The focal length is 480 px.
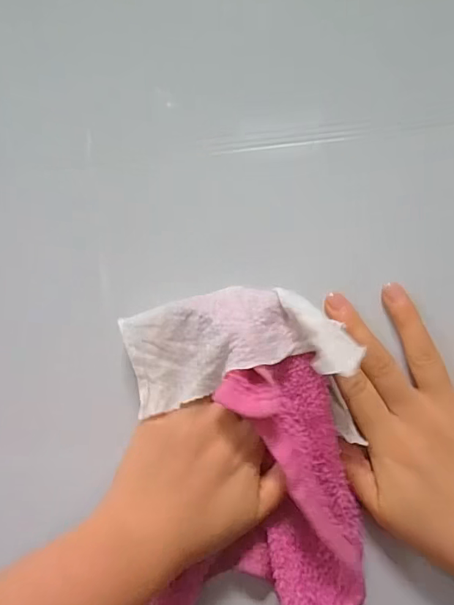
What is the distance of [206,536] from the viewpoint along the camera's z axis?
0.260 meters

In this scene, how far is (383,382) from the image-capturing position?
0.920 feet

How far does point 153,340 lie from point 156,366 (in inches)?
0.63

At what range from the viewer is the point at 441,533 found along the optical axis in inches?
9.91

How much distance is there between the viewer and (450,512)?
9.92 inches

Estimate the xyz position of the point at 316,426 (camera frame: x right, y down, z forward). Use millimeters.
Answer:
(51, 71, 275)

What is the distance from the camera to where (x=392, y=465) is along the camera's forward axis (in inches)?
10.55

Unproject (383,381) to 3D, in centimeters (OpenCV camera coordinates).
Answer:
(9.3, 4.6, 28.1)

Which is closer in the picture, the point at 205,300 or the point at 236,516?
the point at 236,516

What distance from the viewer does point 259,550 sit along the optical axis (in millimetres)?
285

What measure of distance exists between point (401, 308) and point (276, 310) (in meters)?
0.075

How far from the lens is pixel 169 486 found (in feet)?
0.877

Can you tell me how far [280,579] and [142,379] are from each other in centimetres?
14.2

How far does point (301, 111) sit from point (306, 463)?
173.1cm

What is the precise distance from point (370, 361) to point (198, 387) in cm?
10.4

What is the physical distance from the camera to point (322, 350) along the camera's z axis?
24.5 cm

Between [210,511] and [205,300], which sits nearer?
[210,511]

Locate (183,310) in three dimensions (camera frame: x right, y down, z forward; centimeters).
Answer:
(-2.7, 0.5, 29.8)

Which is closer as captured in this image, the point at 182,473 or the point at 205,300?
the point at 182,473

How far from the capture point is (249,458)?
283 millimetres

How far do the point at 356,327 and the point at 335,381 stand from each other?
0.035 m
